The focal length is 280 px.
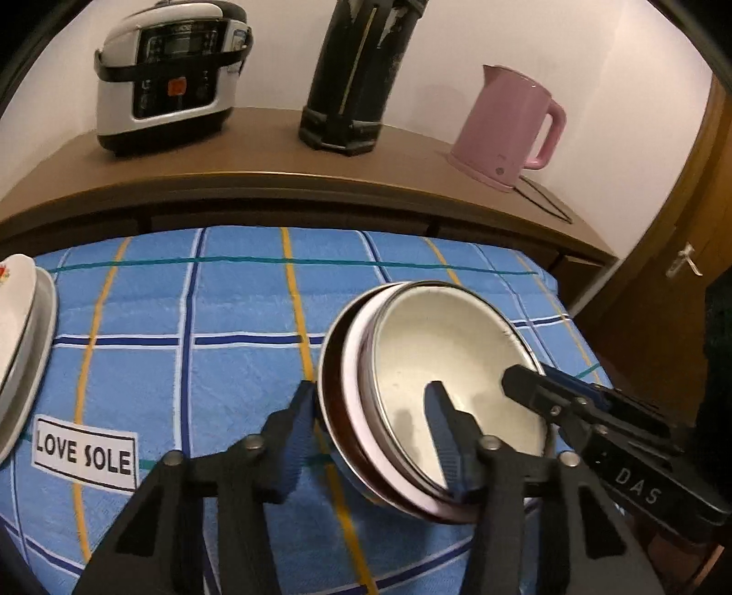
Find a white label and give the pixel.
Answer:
[86, 452]

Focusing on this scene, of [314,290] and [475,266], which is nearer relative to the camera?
[314,290]

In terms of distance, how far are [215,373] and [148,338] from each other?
0.187 feet

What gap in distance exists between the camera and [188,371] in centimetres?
14.1

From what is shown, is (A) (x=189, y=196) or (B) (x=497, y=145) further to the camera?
(B) (x=497, y=145)

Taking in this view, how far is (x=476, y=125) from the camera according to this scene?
38.5 centimetres

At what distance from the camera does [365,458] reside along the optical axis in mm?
82

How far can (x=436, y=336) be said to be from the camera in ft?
0.499

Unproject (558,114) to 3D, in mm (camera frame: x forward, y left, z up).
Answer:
(338, -360, 383)

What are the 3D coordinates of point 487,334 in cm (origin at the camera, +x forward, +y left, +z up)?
(15.1, -6.8, -1.1)

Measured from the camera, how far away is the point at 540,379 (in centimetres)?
12.2

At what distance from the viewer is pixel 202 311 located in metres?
0.168

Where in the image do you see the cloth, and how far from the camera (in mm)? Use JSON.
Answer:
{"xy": [228, 320], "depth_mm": 171}

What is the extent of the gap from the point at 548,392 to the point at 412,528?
0.337 ft

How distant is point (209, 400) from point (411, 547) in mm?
139

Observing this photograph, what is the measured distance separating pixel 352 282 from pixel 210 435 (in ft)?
0.513

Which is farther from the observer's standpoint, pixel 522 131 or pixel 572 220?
pixel 572 220

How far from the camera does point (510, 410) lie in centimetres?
14.4

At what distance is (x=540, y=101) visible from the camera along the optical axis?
31.2 cm
